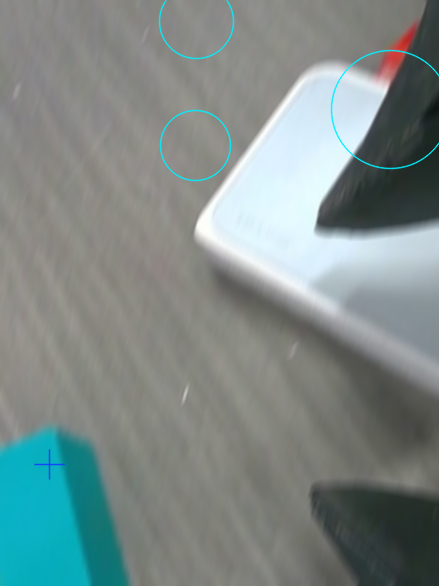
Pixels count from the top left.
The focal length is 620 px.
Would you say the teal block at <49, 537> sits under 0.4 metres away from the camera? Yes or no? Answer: yes
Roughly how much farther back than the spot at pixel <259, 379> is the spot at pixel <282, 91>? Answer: approximately 0.044 metres
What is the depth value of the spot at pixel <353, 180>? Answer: approximately 0.116 metres
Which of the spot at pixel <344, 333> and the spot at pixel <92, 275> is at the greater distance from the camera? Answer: the spot at pixel <92, 275>
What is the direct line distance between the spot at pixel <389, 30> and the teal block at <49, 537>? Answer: approximately 0.203 metres
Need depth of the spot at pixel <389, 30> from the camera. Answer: approximately 0.230 metres
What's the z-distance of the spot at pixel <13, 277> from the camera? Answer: approximately 0.229 metres
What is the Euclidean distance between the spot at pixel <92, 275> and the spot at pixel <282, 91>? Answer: approximately 0.095 metres
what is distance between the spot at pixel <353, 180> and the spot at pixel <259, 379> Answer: approximately 0.087 metres
